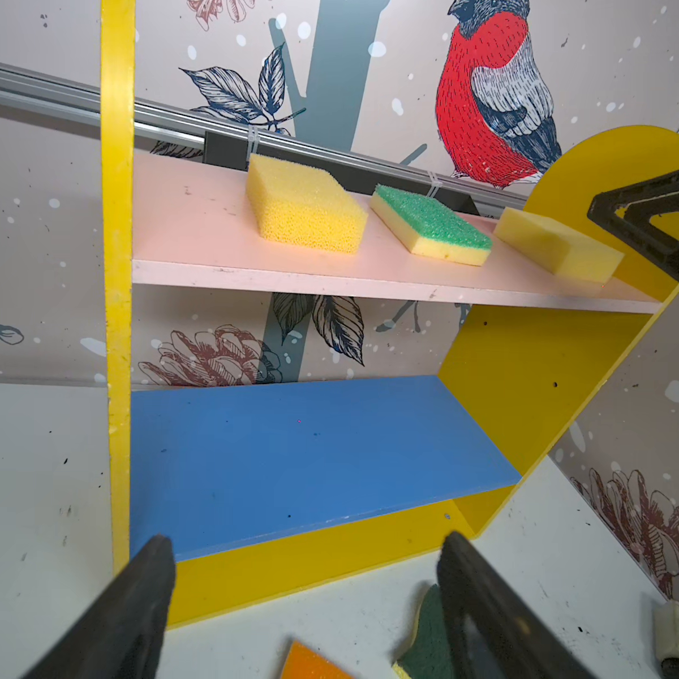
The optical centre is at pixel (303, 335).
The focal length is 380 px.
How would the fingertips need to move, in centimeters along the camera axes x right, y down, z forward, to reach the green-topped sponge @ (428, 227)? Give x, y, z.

[9.9, -12.7, 20.6]

